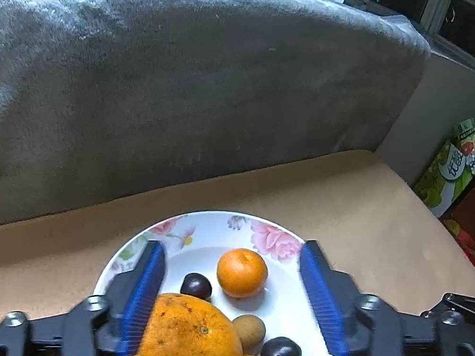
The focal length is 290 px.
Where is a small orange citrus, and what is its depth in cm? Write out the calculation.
Location: (242, 270)
Opposite edges: (218, 280), (265, 264)
Size in pixels = √((265 − 218)² + (280 − 264)²) = 50 px
True size ≈ 3.5 cm
Depth = focal length × true size ÷ size in pixels = 290 × 3.5 ÷ 50 = 20.3 cm
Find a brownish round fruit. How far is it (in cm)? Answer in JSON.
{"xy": [250, 327], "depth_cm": 17.2}
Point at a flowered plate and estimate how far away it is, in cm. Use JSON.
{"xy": [200, 229], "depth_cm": 22.3}
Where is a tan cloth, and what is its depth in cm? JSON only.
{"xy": [375, 242], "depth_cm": 27.9}
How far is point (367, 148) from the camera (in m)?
0.396
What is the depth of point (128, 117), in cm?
18.7
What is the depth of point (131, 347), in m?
0.067
